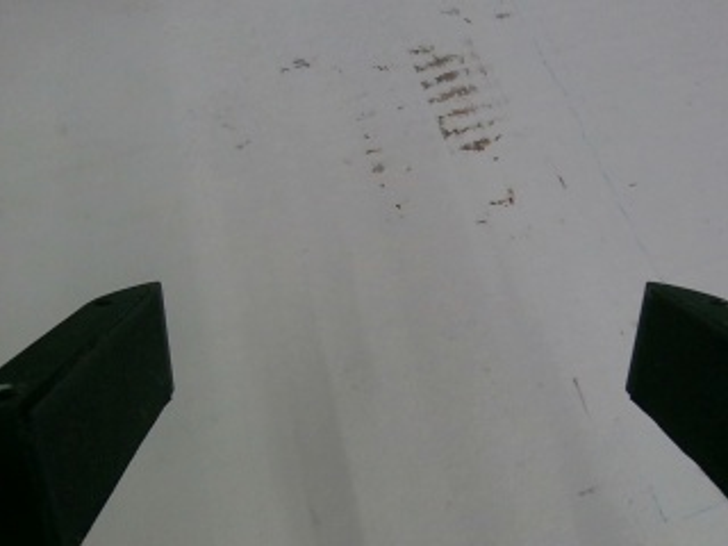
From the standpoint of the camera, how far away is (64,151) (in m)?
0.232

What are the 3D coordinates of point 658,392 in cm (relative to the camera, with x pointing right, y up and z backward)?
(5.4, -2.2, -9.1)

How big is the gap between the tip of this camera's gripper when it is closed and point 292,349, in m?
0.110

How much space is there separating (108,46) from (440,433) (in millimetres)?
254

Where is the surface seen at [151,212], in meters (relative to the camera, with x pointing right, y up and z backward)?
(-0.099, 0.028, -0.227)

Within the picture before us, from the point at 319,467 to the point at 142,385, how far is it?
5.12 inches

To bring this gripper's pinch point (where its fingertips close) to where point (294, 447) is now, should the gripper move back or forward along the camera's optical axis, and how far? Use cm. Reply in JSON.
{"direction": "forward", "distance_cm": 8.7}

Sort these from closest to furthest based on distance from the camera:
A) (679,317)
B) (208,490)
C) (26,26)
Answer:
(679,317) → (208,490) → (26,26)

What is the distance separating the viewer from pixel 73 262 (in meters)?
0.215

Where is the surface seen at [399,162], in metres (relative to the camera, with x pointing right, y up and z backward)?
(0.018, 0.056, -0.250)

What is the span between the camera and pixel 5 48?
9.75 inches

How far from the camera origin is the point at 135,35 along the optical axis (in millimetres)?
259

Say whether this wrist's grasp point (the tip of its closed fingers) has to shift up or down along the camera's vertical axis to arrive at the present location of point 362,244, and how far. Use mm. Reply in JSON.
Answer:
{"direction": "up", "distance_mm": 20}

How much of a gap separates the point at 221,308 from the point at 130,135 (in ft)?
0.330

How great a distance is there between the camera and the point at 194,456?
0.194 m

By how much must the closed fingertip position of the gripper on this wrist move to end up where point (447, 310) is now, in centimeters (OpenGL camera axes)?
(3.1, -1.1, -11.4)

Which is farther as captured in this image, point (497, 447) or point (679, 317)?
point (497, 447)

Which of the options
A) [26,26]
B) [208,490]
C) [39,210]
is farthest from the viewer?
[26,26]

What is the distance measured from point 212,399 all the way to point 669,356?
0.549 feet

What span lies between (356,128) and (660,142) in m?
0.168

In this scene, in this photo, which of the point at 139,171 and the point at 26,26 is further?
the point at 26,26

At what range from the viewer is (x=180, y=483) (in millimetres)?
190

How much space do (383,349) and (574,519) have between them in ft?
0.339

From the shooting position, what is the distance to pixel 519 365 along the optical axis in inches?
8.72

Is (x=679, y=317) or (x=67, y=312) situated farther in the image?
(x=67, y=312)

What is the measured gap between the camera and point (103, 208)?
225 millimetres

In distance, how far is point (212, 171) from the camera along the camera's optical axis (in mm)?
237
